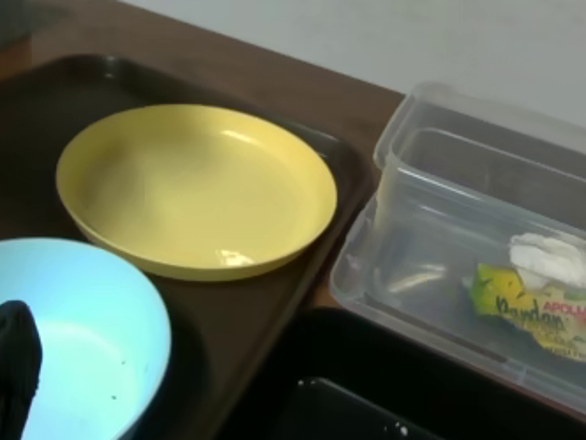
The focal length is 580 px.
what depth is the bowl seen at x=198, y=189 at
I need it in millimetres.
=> 399
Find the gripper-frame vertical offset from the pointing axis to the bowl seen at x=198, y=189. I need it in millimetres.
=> 126 down
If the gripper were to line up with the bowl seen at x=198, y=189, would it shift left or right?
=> left
